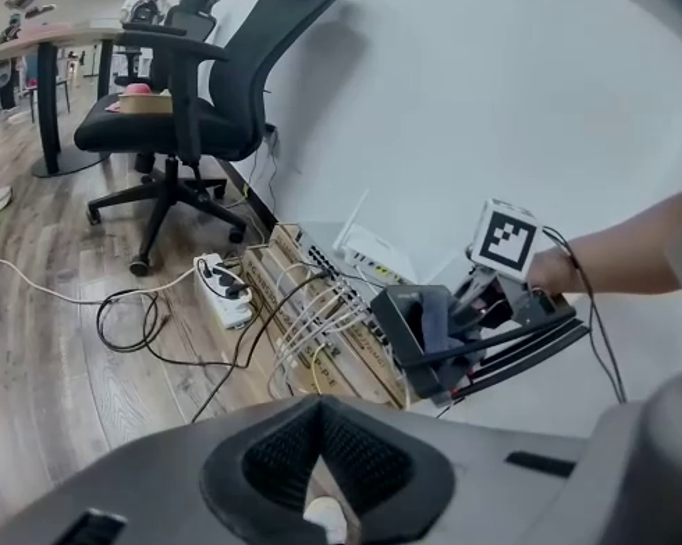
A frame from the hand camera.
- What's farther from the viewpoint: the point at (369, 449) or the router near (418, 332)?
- It's the router near (418, 332).
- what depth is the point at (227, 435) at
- It's 5.6 centimetres away.
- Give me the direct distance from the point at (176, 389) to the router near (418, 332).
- Straight line: 57.3 centimetres.
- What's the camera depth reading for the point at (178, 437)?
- About 4.9 centimetres.
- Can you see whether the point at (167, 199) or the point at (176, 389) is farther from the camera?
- Looks like the point at (167, 199).
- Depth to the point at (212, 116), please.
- Estimated at 45.9 centimetres.
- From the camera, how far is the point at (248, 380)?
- I'd say 40.7 centimetres.
